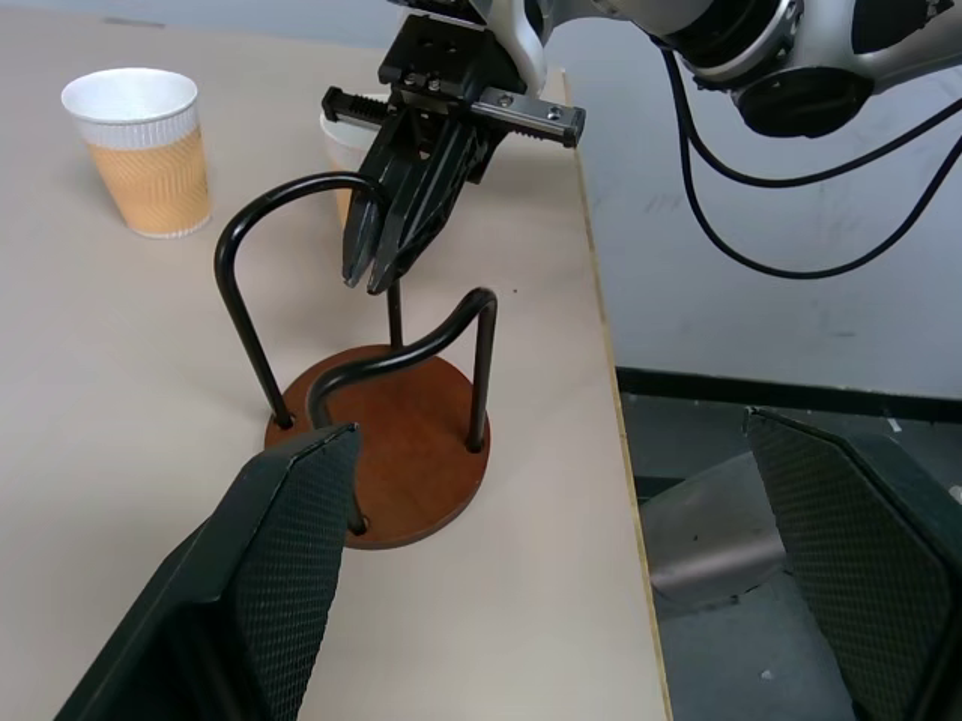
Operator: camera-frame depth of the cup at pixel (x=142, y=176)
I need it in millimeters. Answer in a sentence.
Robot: Along the camera's viewing axis, the cup at pixel (x=142, y=176) is 342 millimeters out.
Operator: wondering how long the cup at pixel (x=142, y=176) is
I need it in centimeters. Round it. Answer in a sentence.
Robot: In real life, the cup at pixel (x=142, y=176) is about 10 centimeters long.
